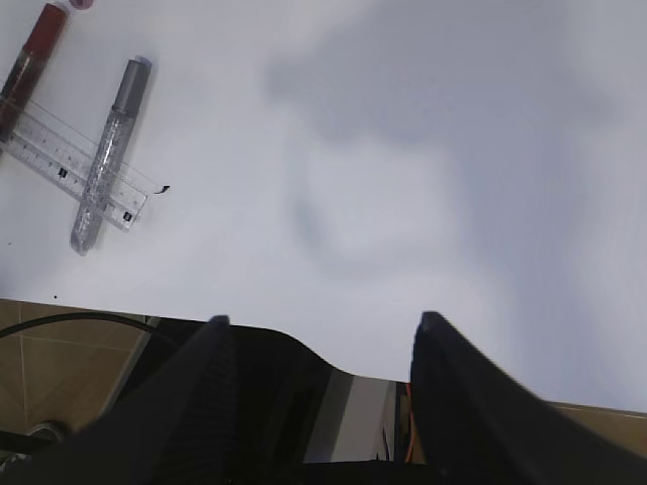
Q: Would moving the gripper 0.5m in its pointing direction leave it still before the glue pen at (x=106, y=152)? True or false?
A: false
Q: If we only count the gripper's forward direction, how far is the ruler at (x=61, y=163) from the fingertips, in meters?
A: about 0.211m
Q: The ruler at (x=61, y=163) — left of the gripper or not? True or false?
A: true
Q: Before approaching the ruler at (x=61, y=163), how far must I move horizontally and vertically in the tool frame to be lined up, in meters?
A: 0.162m to the left, 0.024m down
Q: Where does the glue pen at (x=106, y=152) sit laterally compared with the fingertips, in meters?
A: 0.129m to the left
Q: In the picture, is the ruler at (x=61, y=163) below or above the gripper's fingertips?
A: above
